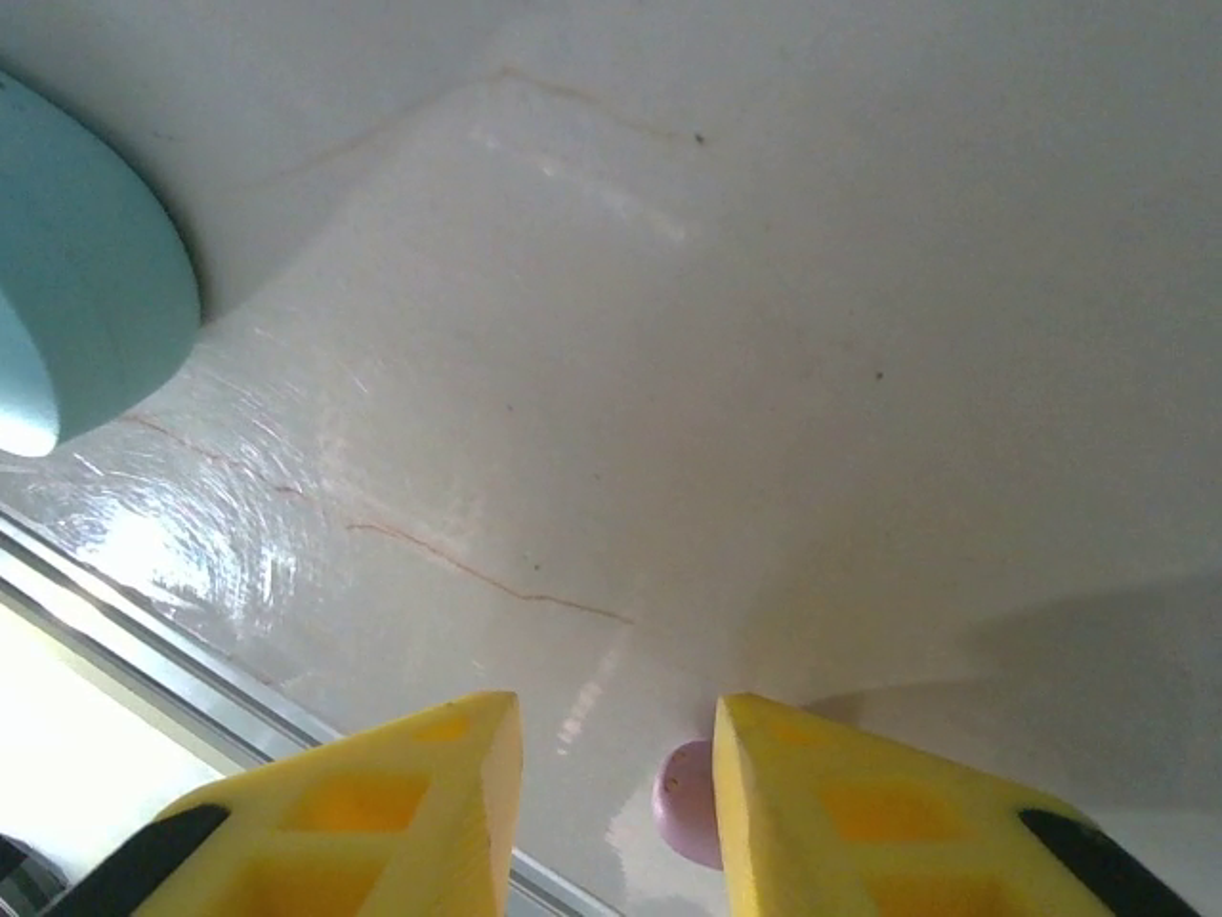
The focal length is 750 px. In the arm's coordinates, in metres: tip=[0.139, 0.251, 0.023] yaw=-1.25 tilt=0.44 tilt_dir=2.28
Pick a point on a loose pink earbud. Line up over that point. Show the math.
Loose pink earbud: pixel (684, 803)
Going straight down, the gripper lands at: (650, 664)
Error right in the image ≈ 0.010 m
Error up in the image ≈ -0.011 m
Image right, in the arm's axes = (cos(yaw), sin(yaw)) = (cos(-1.25), sin(-1.25)) = (0.315, -0.949)
Image up, in the arm's axes = (-sin(yaw), cos(yaw)) = (0.949, 0.315)
Move = error right · image right + error up · image up = 0.010 · (0.315, -0.949) + (-0.011) · (0.949, 0.315) = (-0.007, -0.013) m
Goal = tip + move = (0.139, 0.251) + (-0.007, -0.013) = (0.132, 0.238) m
Length of the move = √((-0.007)² + (-0.013)²) = 0.015 m
Lined up already (within 0.02 m)? 0.015 < 0.02, so yes
